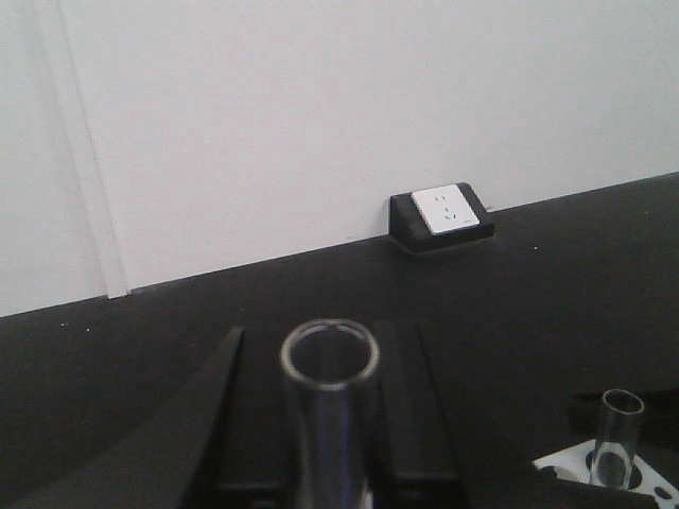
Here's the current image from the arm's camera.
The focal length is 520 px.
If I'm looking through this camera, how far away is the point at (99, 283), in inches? 28.5 in
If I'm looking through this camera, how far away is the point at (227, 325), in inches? 25.7 in
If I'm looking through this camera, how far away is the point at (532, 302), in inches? 26.1 in
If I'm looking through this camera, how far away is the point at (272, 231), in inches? 31.3 in
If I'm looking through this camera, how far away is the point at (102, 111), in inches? 25.6 in
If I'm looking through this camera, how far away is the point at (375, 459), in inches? 3.4 in
